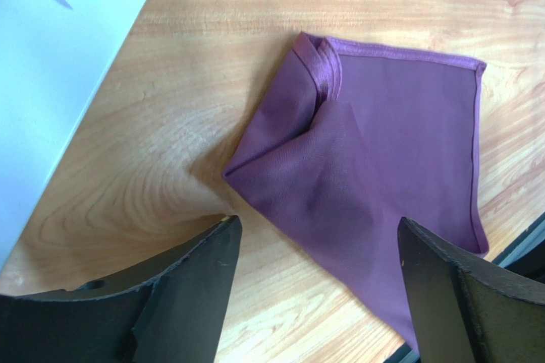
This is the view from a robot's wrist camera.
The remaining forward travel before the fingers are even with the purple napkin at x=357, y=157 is 1.9 in.
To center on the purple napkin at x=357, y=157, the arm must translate right.
